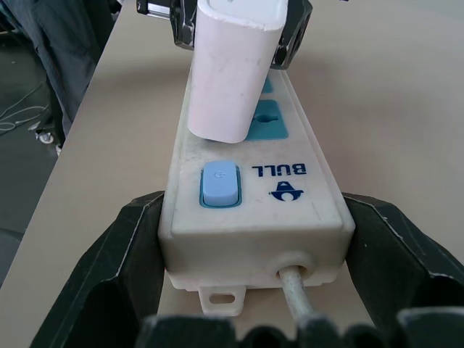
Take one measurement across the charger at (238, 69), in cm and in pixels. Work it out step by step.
Actual span ≈ 2.4 cm
Opposite edges: (191, 65), (268, 72)
Apparent span = √((268 - 191)² + (72 - 65)²) = 77 px
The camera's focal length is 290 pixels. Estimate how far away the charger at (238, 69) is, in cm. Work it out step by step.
Depth = focal length · actual span / apparent span = 290 · 2.4 / 77 = 9.0 cm
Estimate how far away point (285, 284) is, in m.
0.084
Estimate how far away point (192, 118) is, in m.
0.102
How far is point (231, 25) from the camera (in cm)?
7.8
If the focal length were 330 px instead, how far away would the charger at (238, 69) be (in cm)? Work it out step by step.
Depth = focal length · actual span / apparent span = 330 · 2.4 / 77 = 10.3 cm
